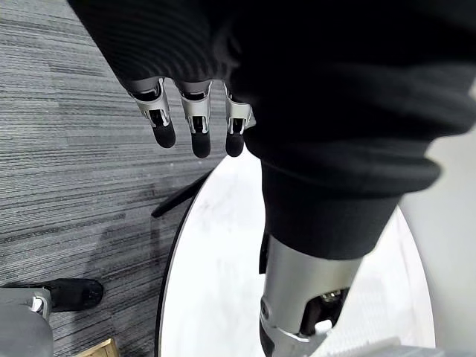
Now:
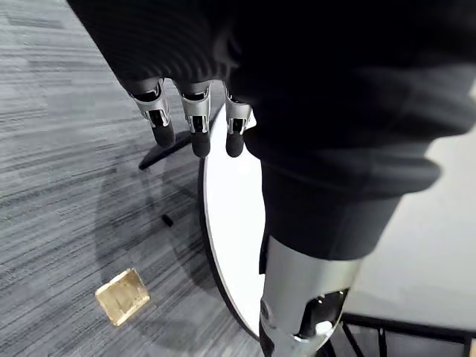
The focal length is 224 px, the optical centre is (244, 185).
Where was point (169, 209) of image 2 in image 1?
hidden
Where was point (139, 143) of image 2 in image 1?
[158, 189]
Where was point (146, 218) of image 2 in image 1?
[147, 276]
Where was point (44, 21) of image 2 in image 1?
[85, 69]
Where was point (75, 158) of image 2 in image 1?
[81, 199]
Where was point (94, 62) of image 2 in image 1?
[127, 107]
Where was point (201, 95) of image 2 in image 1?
on the gripper
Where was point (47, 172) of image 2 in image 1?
[47, 213]
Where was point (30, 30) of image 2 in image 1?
[69, 77]
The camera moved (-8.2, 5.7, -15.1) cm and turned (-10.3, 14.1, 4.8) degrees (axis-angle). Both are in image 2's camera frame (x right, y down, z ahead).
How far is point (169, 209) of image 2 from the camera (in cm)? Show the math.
In image 1: hidden, so can't triangulate
Estimated depth ~ 76.1 cm
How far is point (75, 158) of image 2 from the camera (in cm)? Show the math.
In image 1: (81, 199)
Lens distortion: small
With the camera's turn undone = (81, 199) rotated by (10.3, -14.1, -4.8) degrees = (-23, 177)
Disparity in x = -23 - 75 = -98 px
Pixels from centre = -23 - 244 = -267 px
Depth = (focal length * move right - pixels from centre * move ahead) / disparity = (224 * (-8.2) - (-267) * (-15.1)) / (-98) = (-1836.8 - 4031.7) / (-98) = -5868.5 / (-98) = 59.9 cm
